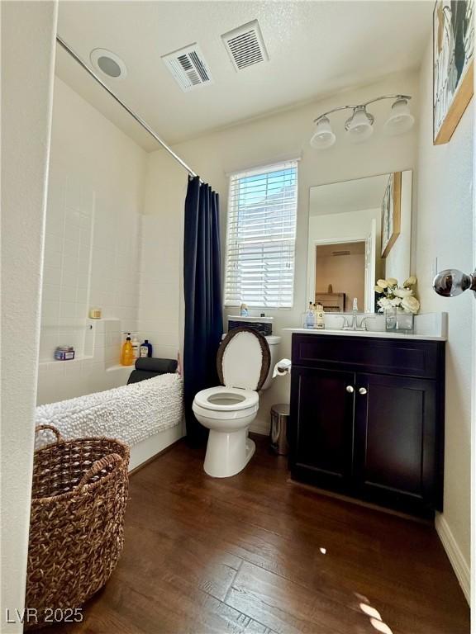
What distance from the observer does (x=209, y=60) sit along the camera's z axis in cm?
181

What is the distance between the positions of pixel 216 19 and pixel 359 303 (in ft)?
6.54

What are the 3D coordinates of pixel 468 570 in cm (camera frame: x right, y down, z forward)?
(82, 91, 94)

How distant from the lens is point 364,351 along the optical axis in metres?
1.41

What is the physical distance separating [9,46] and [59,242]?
1823 mm

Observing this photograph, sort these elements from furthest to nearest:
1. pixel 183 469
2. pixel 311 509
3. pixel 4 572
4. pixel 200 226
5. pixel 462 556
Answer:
pixel 200 226 → pixel 183 469 → pixel 311 509 → pixel 462 556 → pixel 4 572

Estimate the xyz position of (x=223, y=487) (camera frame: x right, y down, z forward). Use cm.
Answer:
(-8, 97, 150)

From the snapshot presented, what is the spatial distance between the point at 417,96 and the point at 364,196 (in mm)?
735

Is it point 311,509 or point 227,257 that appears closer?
point 311,509

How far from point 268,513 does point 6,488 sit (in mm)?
1221

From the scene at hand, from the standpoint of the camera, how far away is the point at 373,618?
2.83ft

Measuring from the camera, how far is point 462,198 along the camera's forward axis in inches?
43.8

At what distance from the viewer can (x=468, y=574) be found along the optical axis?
3.07 ft

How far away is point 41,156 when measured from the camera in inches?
20.8

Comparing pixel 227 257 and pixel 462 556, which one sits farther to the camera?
pixel 227 257

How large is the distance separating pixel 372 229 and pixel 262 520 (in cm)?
196

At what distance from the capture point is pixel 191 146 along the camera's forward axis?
8.63ft

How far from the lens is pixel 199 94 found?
2.10 m

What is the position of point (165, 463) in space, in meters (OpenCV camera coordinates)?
(-0.47, 0.96, 1.72)

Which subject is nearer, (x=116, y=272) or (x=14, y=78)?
(x=14, y=78)

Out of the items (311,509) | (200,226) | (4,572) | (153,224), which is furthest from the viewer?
(153,224)

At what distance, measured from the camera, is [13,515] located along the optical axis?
0.48 metres

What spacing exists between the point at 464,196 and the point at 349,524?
5.10 ft
